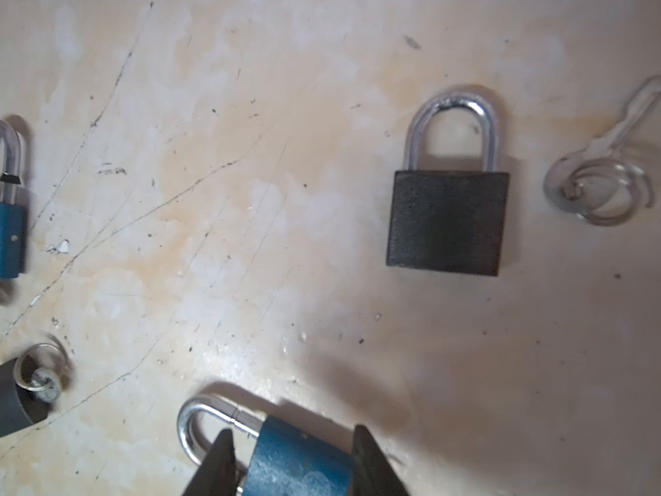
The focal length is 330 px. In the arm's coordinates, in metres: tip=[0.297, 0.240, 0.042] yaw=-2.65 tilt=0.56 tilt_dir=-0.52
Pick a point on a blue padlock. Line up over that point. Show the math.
Blue padlock: pixel (294, 490)
Spot straight below the gripper: (312, 405)
Gap right in the image ~ -0.004 m
Gap up in the image ~ -0.024 m
Image right, in the arm's axes = (cos(yaw), sin(yaw)) = (cos(-2.65), sin(-2.65)) = (-0.882, -0.472)
Image up, in the arm's axes = (-sin(yaw), cos(yaw)) = (0.472, -0.882)
Move = gap right * image right + gap up * image up = -0.004 * (-0.882, -0.472) + (-0.024) * (0.472, -0.882) = (-0.008, 0.023) m
Goal = tip + move = (0.297, 0.240) + (-0.008, 0.023) = (0.289, 0.263) m
Distance to move = sqrt((-0.008)**2 + 0.023**2) = 0.024 m
Lined up to begin with (within 0.02 m)? 0.024 >= 0.02, so no
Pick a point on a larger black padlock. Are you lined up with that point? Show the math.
Larger black padlock: pixel (448, 218)
Spot straight below the gripper: (312, 405)
Gap right in the image ~ 0.045 m
Gap up in the image ~ 0.062 m
Image right, in the arm's axes = (cos(yaw), sin(yaw)) = (cos(-2.65), sin(-2.65)) = (-0.882, -0.472)
Image up, in the arm's axes = (-sin(yaw), cos(yaw)) = (0.472, -0.882)
Move = gap right * image right + gap up * image up = 0.045 * (-0.882, -0.472) + 0.062 * (0.472, -0.882) = (-0.010, -0.076) m
Goal = tip + move = (0.297, 0.240) + (-0.010, -0.076) = (0.287, 0.164) m
Distance to move = sqrt((-0.010)**2 + (-0.076)**2) = 0.077 m
Lined up (within 0.02 m)? 0.077 >= 0.02, so no
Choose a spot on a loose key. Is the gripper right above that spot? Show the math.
Loose key: pixel (599, 177)
Spot straight below the gripper: (312, 405)
Gap right in the image ~ 0.085 m
Gap up in the image ~ 0.072 m
Image right, in the arm's axes = (cos(yaw), sin(yaw)) = (cos(-2.65), sin(-2.65)) = (-0.882, -0.472)
Image up, in the arm's axes = (-sin(yaw), cos(yaw)) = (0.472, -0.882)
Move = gap right * image right + gap up * image up = 0.085 * (-0.882, -0.472) + 0.072 * (0.472, -0.882) = (-0.041, -0.104) m
Goal = tip + move = (0.297, 0.240) + (-0.041, -0.104) = (0.256, 0.136) m
Distance to move = sqrt((-0.041)**2 + (-0.104)**2) = 0.112 m
Lined up (within 0.02 m)? 0.112 >= 0.02, so no
